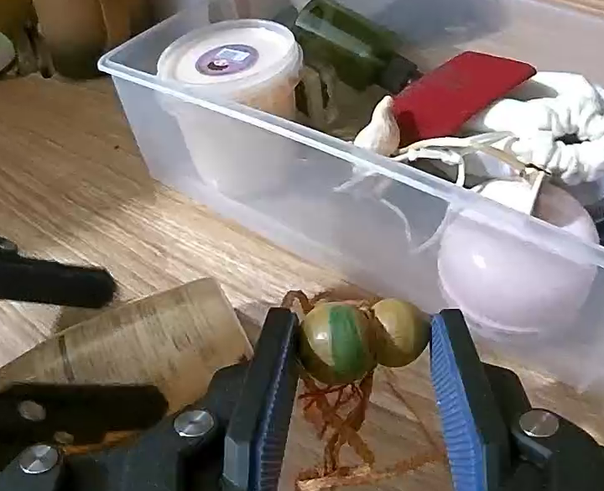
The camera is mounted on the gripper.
How far are the spot at pixel (413, 383) and the spot at pixel (497, 292) from each other? [mm] Answer: 49
how far between the spot at pixel (91, 98) and the spot at pixel (288, 397)
[mm] Answer: 309
Distance from camera to the spot at pixel (537, 399): does it exceed 100 millimeters? Yes or no? Answer: Yes.
From this vantage point, how far off is the spot at pixel (91, 98)? [mm] Answer: 339
In terms of depth, which comes first from the camera: the spot at pixel (288, 397) or the spot at pixel (413, 383)? Answer: spot at pixel (288, 397)
Camera distance of the spot at pixel (497, 292)? [mm] Answer: 157
Does the spot at pixel (426, 334) appear closer to the camera than the spot at pixel (565, 78) in this picture? Yes or no? Answer: Yes.
